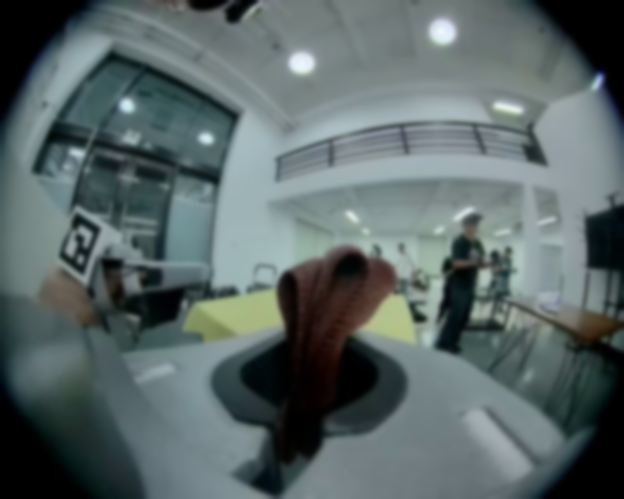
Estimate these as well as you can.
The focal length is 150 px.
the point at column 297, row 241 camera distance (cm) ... 503
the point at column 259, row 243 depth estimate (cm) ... 351
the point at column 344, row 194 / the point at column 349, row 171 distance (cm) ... 93
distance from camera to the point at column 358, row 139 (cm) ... 260
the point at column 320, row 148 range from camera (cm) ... 308
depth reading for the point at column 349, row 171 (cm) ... 256
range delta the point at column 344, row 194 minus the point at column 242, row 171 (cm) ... 58
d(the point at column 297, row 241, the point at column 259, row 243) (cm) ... 171
